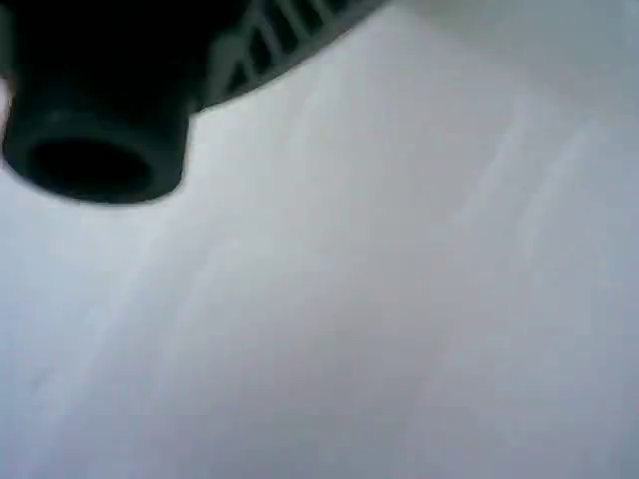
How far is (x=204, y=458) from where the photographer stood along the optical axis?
0.257 meters

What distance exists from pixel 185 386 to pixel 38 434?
0.282 feet

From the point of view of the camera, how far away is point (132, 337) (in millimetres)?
255

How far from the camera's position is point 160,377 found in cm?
25.6

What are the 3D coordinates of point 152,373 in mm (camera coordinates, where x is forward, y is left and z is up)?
(256, 101, -76)

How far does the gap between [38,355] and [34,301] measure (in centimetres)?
3.0

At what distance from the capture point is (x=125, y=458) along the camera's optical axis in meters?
0.255

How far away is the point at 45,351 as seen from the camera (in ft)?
0.830

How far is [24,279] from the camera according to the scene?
252 millimetres

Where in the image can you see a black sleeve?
(95,150)

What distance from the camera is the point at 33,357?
0.253 meters

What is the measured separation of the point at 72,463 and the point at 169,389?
68 millimetres

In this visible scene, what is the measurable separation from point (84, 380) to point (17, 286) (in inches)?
2.53

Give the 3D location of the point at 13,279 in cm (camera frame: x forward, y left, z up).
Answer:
(25.2, 17.7, -2.2)

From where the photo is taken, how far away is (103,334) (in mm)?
255
